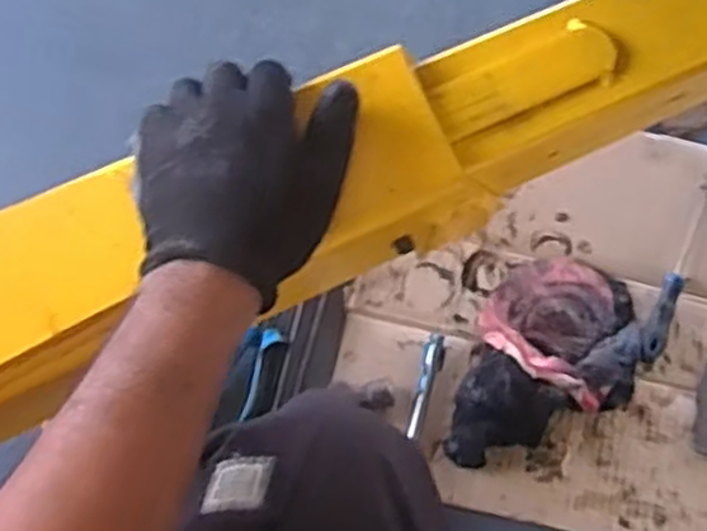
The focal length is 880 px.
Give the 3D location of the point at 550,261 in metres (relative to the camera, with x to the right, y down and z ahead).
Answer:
(0.211, -0.005, 0.939)

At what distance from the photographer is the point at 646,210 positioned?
94.2 centimetres

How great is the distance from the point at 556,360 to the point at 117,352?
568 millimetres

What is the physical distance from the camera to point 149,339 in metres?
0.419

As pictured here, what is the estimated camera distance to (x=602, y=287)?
92.8cm

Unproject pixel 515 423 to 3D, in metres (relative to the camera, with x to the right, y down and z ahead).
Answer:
(0.157, 0.153, 0.847)

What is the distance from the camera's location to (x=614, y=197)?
37.23 inches

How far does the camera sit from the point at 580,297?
920mm

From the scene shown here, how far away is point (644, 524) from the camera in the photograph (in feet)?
2.872

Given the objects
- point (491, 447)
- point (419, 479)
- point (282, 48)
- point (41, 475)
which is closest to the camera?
point (41, 475)

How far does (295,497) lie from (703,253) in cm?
56.6

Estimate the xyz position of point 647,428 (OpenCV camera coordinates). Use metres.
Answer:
(0.304, 0.168, 0.900)

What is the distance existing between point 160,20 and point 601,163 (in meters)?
0.536

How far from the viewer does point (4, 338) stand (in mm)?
459

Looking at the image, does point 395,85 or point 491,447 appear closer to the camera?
point 395,85

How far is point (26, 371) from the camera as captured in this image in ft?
1.539

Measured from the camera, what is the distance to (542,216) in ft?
3.112

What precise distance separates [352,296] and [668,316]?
0.332 meters

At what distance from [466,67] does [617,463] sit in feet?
1.711

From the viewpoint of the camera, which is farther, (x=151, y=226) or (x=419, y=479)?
(x=419, y=479)

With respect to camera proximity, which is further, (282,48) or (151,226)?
(282,48)

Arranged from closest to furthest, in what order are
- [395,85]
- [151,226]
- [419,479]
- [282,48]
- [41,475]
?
[41,475]
[151,226]
[395,85]
[419,479]
[282,48]

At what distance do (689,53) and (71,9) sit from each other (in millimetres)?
745
